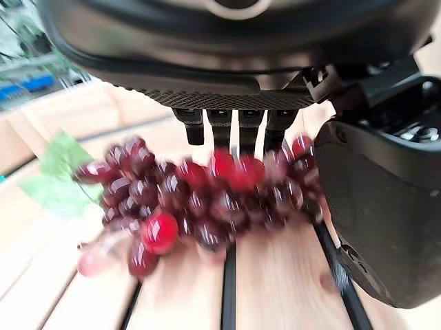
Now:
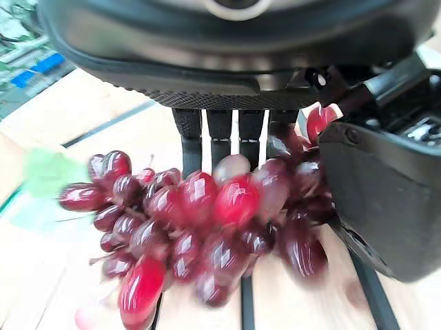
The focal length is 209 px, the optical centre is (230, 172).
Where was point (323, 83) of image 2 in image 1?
on the gripper
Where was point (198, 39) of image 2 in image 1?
on the gripper
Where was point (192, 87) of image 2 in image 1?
on the gripper
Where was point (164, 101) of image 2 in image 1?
on the gripper
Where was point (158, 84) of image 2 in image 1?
on the gripper
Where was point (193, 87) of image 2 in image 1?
on the gripper
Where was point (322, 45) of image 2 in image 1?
on the gripper
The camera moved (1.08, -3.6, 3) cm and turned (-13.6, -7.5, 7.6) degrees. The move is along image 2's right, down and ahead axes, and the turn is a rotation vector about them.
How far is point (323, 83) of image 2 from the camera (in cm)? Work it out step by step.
Match in image 1: it moves with the camera, so can't triangulate
Depth ≈ 6.1 cm
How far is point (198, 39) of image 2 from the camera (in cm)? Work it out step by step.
Match in image 1: it moves with the camera, so can't triangulate
Depth ≈ 5.0 cm
